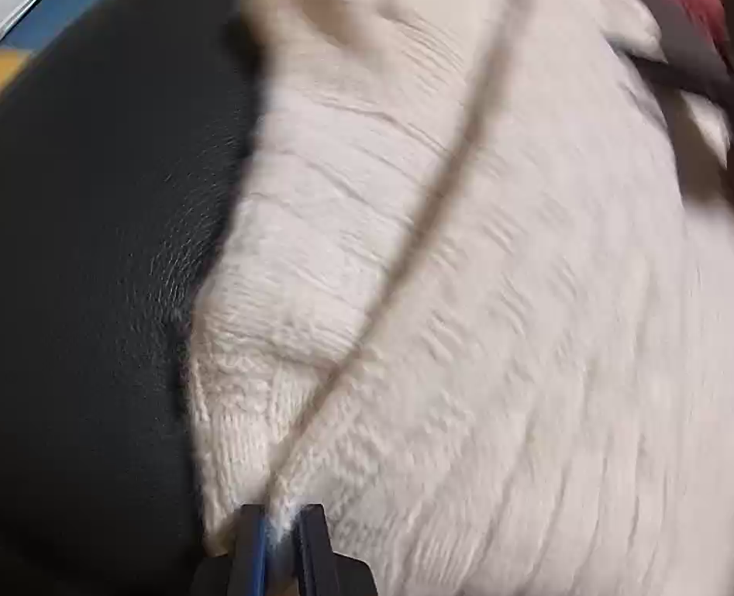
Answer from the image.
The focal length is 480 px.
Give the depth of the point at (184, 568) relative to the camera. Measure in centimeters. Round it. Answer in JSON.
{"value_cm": 11}
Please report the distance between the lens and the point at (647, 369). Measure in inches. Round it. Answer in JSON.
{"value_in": 6}
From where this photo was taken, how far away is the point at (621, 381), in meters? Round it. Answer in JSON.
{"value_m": 0.15}
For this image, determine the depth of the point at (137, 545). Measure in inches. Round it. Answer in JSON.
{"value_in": 4}
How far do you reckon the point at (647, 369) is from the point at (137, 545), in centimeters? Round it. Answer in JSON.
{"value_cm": 19}
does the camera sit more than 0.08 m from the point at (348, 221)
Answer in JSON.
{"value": true}
